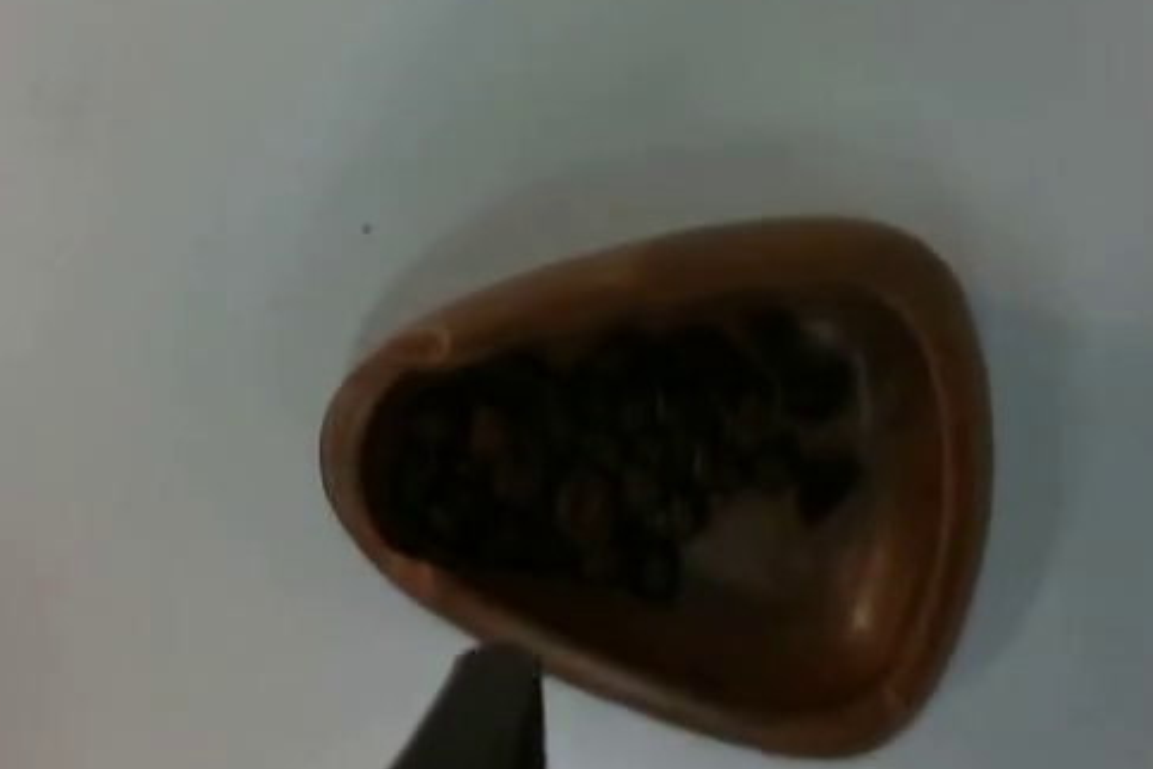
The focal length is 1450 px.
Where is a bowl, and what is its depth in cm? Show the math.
Location: (803, 643)
Endpoints: (325, 488), (987, 488)
Span in pixels = 987 − 325 = 662 px
Physical span ≈ 9.3 cm
Depth = focal length × physical span / span in pixels = 1450 × 9.3 / 662 = 20.4 cm
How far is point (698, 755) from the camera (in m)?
0.229
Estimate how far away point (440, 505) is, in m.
0.209
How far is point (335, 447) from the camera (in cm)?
20.8
